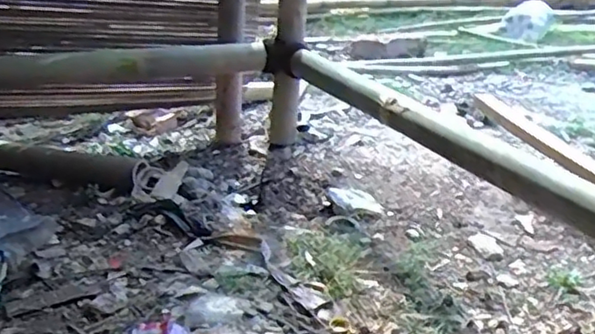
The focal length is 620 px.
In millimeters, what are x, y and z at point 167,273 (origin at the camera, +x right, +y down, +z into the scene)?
(-231, 190, 1085)

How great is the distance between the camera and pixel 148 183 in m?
1.44

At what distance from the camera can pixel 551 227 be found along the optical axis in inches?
50.93

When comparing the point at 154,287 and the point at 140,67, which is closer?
the point at 154,287

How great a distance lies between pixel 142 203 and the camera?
4.438ft

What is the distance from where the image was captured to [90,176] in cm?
141.5

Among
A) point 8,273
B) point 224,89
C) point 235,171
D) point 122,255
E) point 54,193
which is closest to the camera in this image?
point 8,273

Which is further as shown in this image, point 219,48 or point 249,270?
point 219,48

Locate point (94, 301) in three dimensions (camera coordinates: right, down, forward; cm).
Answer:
(-32.9, 21.7, 97.9)

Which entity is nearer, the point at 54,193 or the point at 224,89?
the point at 54,193

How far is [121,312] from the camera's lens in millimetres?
957

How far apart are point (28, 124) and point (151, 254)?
94.8 cm

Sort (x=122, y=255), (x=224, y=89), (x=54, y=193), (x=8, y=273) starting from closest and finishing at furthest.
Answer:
(x=8, y=273), (x=122, y=255), (x=54, y=193), (x=224, y=89)

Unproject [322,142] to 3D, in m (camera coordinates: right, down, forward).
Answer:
(0.065, -0.065, 1.669)

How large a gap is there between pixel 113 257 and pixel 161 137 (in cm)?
78.4

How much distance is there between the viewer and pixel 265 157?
163.0 centimetres

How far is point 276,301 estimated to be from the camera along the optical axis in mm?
1011

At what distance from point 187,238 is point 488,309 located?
58.6 centimetres

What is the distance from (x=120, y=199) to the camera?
138.8 centimetres

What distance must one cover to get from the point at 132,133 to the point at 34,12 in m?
0.52

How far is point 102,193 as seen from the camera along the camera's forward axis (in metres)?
1.40

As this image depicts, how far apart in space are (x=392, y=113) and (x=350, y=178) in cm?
34.2

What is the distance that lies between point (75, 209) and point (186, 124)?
0.67m
